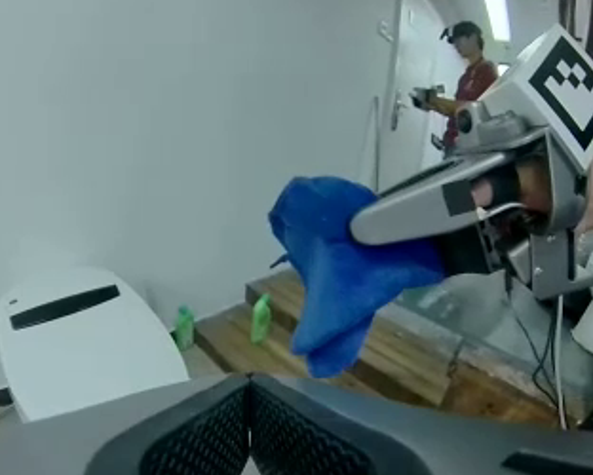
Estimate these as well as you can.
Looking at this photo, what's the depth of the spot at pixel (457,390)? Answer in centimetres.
Approximately 104.5 centimetres.
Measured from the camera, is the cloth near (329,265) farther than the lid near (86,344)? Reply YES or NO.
NO
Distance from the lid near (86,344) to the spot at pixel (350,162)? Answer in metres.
Looks like 1.777 metres.
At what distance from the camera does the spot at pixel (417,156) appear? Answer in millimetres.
2805 millimetres or so.
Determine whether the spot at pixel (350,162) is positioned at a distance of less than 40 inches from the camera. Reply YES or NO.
NO
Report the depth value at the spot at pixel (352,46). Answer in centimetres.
About 155.6 centimetres.
